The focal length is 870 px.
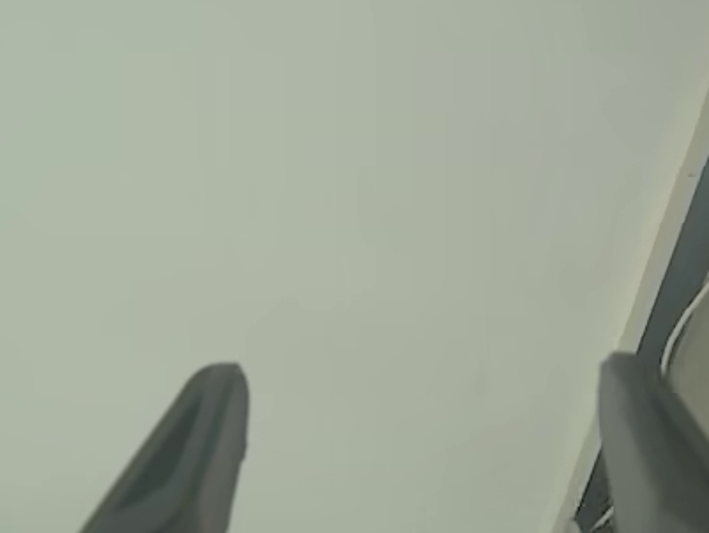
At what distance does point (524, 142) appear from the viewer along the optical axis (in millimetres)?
779

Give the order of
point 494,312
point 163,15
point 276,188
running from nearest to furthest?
1. point 163,15
2. point 276,188
3. point 494,312

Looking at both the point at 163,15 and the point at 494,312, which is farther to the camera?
the point at 494,312

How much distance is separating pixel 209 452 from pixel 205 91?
0.644m

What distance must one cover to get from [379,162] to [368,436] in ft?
1.042

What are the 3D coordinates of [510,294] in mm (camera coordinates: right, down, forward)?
(153, 27, 863)

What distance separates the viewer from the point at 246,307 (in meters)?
0.821

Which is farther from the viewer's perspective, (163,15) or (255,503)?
(255,503)

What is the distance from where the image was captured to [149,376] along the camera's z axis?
0.842 metres

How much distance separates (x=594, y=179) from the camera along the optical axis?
0.810 m

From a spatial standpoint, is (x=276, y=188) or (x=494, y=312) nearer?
(x=276, y=188)

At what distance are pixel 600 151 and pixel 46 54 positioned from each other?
47.3 centimetres

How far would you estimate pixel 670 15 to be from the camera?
737 mm

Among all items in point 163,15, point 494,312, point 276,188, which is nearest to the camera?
point 163,15

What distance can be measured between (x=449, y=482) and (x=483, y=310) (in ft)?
0.771

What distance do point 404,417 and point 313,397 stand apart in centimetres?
10.3

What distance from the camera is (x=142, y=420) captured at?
0.864m

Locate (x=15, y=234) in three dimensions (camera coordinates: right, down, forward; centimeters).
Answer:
(-28.3, -2.7, 74.8)

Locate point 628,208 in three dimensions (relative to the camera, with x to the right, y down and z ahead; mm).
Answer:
(263, -57, 831)

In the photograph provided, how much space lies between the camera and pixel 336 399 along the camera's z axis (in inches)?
35.26

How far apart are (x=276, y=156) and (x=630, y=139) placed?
0.322 metres

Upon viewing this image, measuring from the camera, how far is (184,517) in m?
0.088

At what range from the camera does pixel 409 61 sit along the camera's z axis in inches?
28.47
